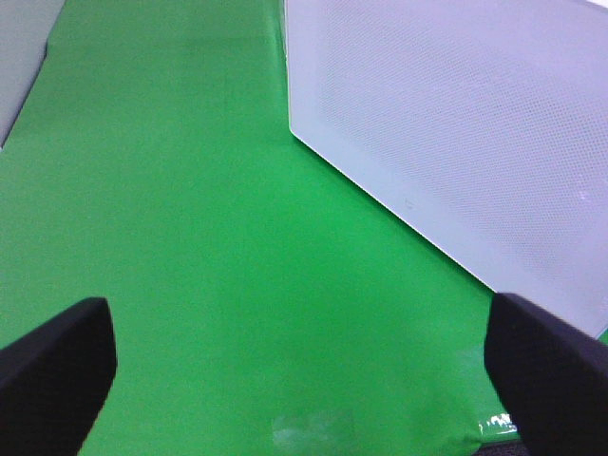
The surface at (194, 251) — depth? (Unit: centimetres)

45.1 centimetres

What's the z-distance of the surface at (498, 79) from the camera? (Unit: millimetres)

295 millimetres

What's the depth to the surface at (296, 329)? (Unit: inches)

15.7 inches

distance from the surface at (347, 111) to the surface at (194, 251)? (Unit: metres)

0.197 metres

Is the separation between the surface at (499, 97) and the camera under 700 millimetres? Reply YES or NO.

YES

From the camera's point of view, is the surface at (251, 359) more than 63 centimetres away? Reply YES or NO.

NO

